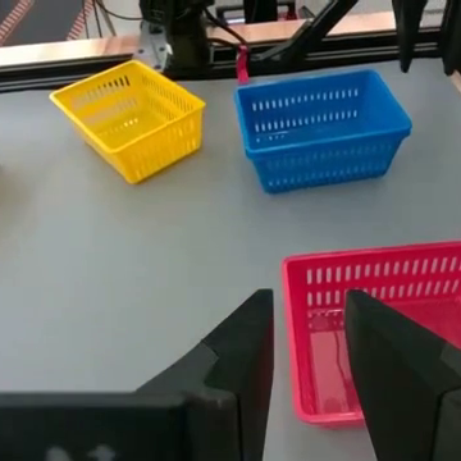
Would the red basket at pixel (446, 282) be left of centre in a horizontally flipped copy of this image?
Yes
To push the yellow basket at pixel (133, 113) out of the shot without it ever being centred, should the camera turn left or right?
Right
